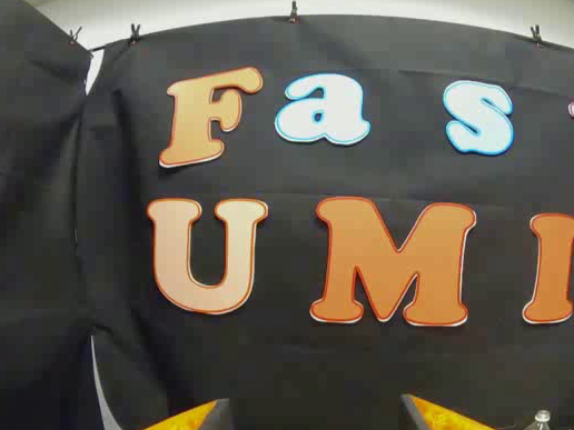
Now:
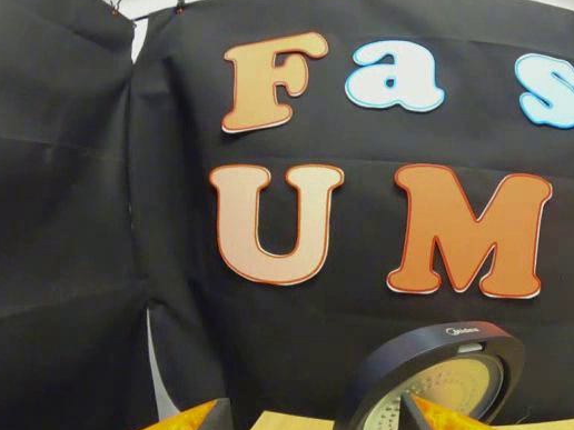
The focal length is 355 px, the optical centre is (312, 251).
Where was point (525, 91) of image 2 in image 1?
[452, 119]
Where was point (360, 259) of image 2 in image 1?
[285, 290]
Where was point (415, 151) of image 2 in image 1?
[338, 183]
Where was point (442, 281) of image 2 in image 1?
[364, 311]
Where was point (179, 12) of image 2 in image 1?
[132, 44]
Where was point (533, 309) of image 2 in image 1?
[461, 336]
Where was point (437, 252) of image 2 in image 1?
[359, 283]
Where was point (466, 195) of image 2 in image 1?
[387, 226]
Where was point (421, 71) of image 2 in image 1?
[348, 104]
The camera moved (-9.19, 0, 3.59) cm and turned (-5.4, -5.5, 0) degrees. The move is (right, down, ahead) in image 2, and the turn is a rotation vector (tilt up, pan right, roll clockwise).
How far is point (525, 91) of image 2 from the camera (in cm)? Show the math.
Same point in image 1: (452, 119)
Lens distortion: too large to triangulate
Estimated depth: about 65.3 cm
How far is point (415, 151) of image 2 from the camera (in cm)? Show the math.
Same point in image 1: (338, 183)
Lens distortion: too large to triangulate
Estimated depth: about 72.1 cm
